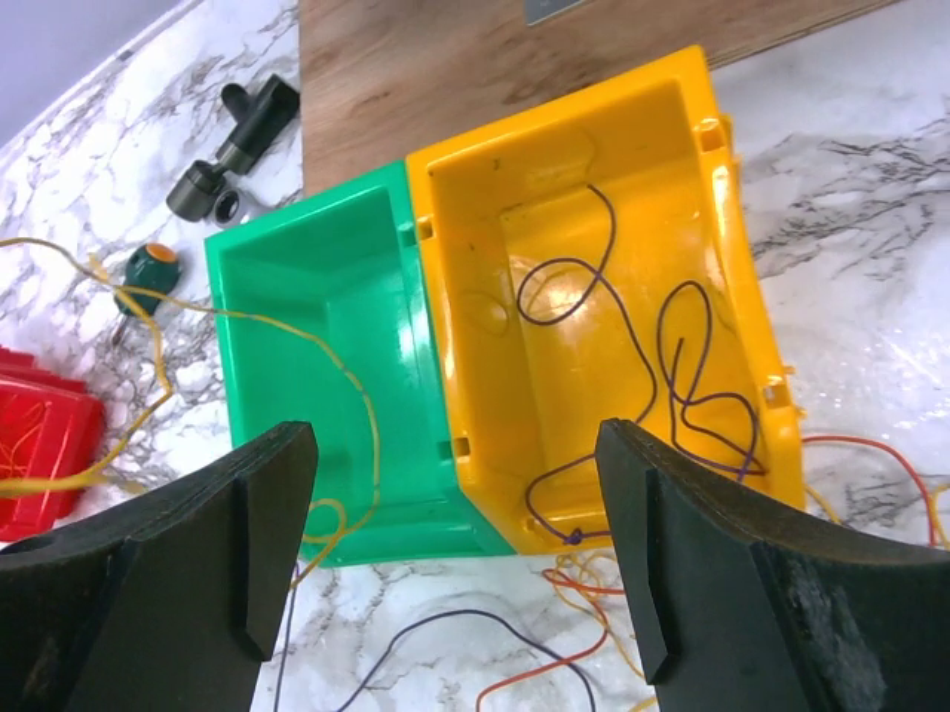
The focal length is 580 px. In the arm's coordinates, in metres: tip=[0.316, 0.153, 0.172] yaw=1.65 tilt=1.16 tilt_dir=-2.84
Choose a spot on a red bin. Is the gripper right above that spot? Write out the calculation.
Red bin: pixel (45, 401)
Where the gripper would land: (615, 462)
Error right in the image ≈ -0.411 m
Error up in the image ≈ 0.057 m
Image right, in the arm's axes = (cos(yaw), sin(yaw)) = (cos(1.65), sin(1.65)) = (-0.079, 0.997)
Image up, in the arm's axes = (-sin(yaw), cos(yaw)) = (-0.997, -0.079)
Move = error right · image right + error up · image up = -0.411 · (-0.079, 0.997) + 0.057 · (-0.997, -0.079) = (-0.024, -0.414) m
Goal = tip + move = (0.316, 0.153) + (-0.024, -0.414) = (0.292, -0.261) m
Length of the move = √((-0.024)² + (-0.414)²) = 0.415 m
Lined up (within 0.02 m)? 0.415 ≥ 0.02, so no
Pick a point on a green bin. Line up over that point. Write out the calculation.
Green bin: pixel (297, 341)
Where the gripper would land: (615, 462)
Error right in the image ≈ -0.174 m
Error up in the image ≈ 0.075 m
Image right, in the arm's axes = (cos(yaw), sin(yaw)) = (cos(1.65), sin(1.65)) = (-0.079, 0.997)
Image up, in the arm's axes = (-sin(yaw), cos(yaw)) = (-0.997, -0.079)
Move = error right · image right + error up · image up = -0.174 · (-0.079, 0.997) + 0.075 · (-0.997, -0.079) = (-0.061, -0.179) m
Goal = tip + move = (0.316, 0.153) + (-0.061, -0.179) = (0.255, -0.026) m
Length of the move = √((-0.061)² + (-0.179)²) = 0.189 m
Lined up before the move (within 0.02 m)? 0.189 ≥ 0.02, so no
